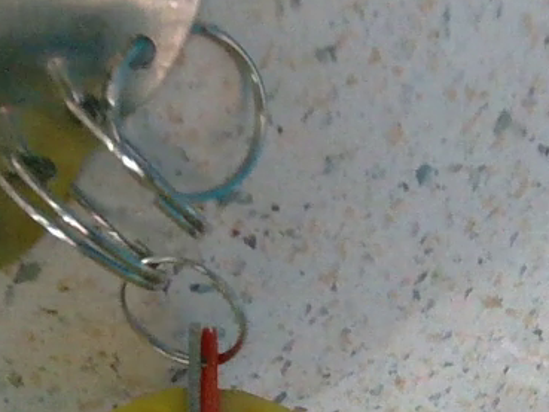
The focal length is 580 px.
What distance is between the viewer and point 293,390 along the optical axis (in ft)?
0.380

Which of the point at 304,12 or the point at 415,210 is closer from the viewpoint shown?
the point at 304,12

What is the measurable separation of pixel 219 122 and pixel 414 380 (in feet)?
0.266

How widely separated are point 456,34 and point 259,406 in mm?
64

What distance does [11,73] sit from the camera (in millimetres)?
65

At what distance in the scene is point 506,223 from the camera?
0.122 m

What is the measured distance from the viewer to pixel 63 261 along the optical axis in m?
0.080

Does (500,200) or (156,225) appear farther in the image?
(500,200)

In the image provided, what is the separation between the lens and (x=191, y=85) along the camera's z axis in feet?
0.253

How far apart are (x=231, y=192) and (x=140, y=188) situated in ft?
0.047

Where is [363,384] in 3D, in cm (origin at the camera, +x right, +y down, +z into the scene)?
(1.8, 3.7, 12.5)

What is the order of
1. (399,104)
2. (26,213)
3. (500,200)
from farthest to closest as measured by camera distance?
(500,200) → (399,104) → (26,213)

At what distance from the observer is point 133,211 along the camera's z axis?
81 millimetres

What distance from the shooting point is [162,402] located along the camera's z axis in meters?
0.083

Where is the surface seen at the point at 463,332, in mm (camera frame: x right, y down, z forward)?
(41, 27, 133)

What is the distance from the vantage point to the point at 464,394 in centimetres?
14.5

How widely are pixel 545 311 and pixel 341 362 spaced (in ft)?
0.185
